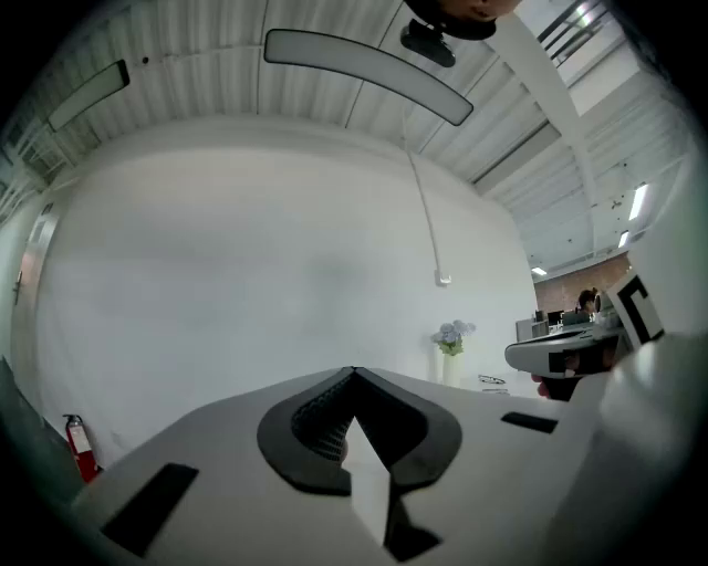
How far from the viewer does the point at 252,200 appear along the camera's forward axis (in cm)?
66.8

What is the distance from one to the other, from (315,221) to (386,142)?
43.68 inches

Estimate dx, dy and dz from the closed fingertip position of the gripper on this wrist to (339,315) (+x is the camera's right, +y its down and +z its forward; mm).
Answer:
(-62, 70, 558)

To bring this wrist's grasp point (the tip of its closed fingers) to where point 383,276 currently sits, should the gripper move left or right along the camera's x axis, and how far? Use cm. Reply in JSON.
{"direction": "right", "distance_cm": 13.8}

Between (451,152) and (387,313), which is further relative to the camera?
(451,152)

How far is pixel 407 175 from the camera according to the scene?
1083mm

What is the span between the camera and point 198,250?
1.770ft

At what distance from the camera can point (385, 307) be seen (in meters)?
0.744

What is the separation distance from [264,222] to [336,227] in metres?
0.329

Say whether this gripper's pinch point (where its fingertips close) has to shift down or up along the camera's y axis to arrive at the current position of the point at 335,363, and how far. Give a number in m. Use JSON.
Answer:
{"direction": "down", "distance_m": 0.252}

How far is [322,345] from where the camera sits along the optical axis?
0.618 metres

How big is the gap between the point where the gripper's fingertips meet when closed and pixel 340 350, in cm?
56.7

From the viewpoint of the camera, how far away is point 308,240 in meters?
0.707

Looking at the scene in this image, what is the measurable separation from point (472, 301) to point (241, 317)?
127.7cm

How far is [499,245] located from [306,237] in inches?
69.92

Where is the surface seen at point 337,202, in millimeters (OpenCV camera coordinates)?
(-75, -427, 809)

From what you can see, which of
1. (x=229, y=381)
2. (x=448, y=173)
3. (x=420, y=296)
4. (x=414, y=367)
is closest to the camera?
(x=229, y=381)

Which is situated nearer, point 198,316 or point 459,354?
point 198,316

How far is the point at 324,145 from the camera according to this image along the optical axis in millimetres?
908

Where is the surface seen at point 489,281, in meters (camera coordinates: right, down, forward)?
(1.072, -0.030, 1.093)

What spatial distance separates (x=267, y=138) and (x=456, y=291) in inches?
60.23

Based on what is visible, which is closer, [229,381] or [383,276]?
[229,381]

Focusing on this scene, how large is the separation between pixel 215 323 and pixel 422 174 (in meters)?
1.641

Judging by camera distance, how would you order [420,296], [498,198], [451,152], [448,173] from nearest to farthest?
1. [420,296]
2. [451,152]
3. [448,173]
4. [498,198]

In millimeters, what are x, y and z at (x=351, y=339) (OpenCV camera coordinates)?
(-5, 223, 659)

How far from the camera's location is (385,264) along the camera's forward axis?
803 mm

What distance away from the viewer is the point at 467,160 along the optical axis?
1.259 m
